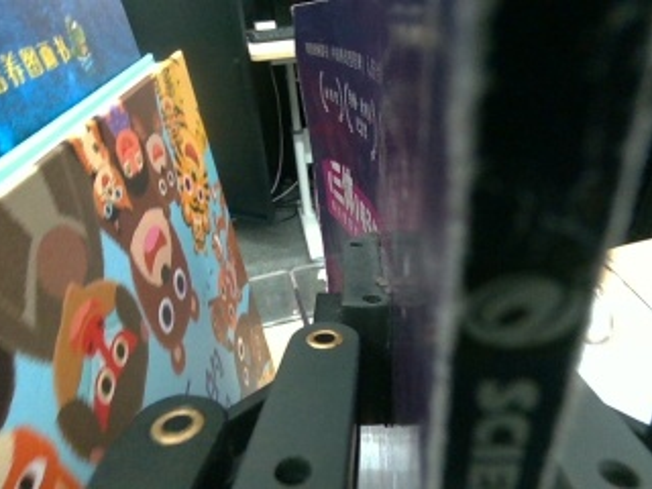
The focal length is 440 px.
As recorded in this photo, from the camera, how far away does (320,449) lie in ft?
0.178

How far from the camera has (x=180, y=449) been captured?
0.056 m

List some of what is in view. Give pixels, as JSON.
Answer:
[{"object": "light blue cover", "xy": [111, 306]}]

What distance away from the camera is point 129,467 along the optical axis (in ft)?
0.177

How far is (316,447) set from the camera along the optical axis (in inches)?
2.14
